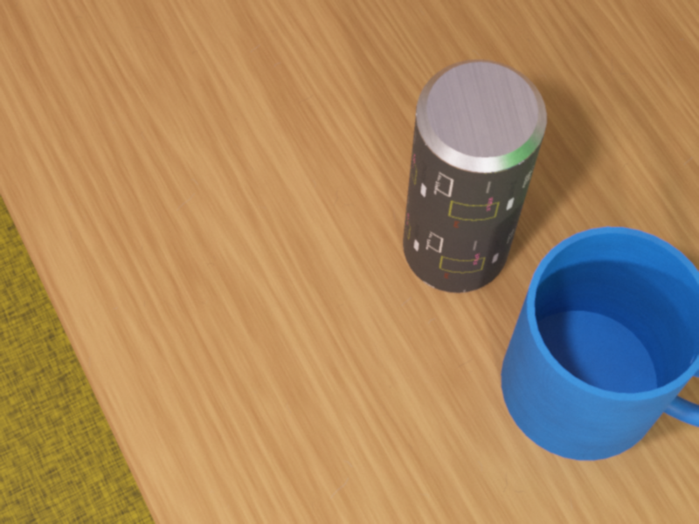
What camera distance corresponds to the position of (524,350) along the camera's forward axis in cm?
51.8

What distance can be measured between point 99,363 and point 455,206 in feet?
0.64

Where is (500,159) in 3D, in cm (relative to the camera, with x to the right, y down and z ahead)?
(6.0, -4.1, 48.6)

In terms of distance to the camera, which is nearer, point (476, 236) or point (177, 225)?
point (476, 236)

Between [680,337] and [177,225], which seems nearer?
[680,337]

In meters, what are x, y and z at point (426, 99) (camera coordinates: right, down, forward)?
(0.031, -0.066, 0.496)

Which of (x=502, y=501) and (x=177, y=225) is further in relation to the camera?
(x=177, y=225)

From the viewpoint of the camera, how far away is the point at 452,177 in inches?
19.57

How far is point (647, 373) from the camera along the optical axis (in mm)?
585

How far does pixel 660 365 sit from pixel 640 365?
0.045 ft

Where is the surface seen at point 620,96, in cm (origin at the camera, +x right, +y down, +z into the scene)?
(14.5, -8.8, 65.3)

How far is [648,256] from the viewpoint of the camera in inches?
20.77

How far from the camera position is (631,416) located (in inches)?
20.01

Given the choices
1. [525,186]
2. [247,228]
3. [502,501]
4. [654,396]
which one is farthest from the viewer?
[247,228]

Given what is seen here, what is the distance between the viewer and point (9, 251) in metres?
1.48

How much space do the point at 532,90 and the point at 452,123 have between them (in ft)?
0.12

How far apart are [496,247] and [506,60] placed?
144mm

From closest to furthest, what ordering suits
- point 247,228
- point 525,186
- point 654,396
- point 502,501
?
1. point 654,396
2. point 525,186
3. point 502,501
4. point 247,228

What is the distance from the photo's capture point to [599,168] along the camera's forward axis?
63.5 centimetres

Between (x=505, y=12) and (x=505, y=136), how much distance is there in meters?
0.21

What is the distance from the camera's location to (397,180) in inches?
24.87

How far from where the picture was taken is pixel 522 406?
55.6 cm

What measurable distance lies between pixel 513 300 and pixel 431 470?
0.10 meters
